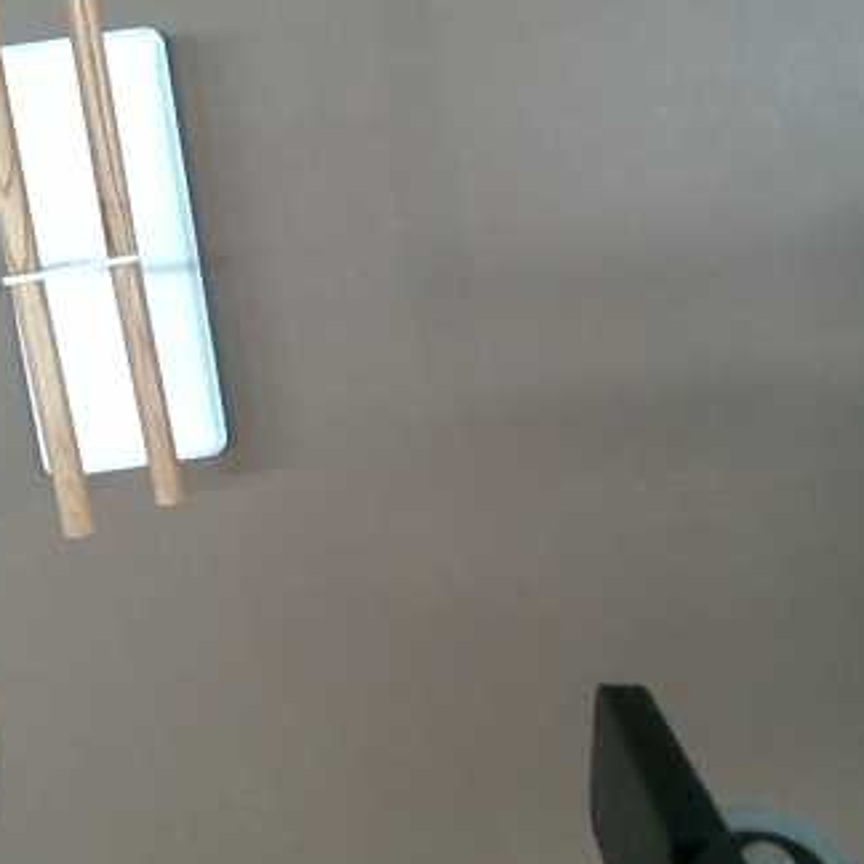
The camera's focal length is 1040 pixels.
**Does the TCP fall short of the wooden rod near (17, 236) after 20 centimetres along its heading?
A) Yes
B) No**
A

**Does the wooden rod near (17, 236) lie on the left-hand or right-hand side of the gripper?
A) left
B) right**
A

